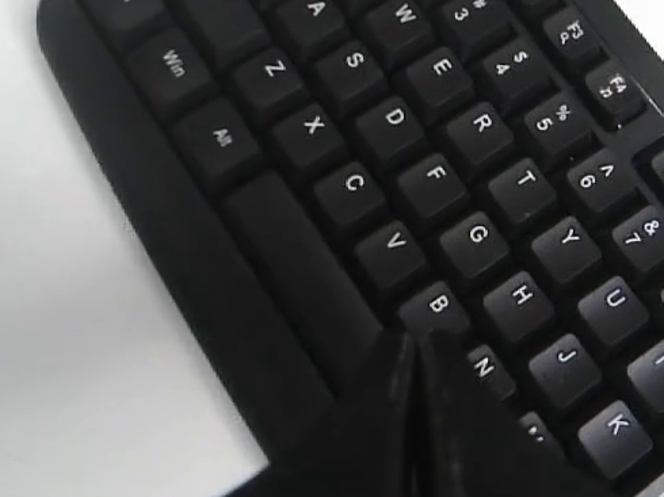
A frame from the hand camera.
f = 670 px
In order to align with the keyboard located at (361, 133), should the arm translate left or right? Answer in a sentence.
In the photo, the keyboard is found to the left of the gripper.
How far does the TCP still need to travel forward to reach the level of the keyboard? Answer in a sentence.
To be level with the keyboard, the gripper must still advance 69 mm.
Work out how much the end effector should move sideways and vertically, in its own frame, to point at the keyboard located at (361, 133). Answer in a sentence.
The alignment correction needed for the keyboard located at (361, 133) in the gripper frame is 13 mm to the left and 36 mm up.
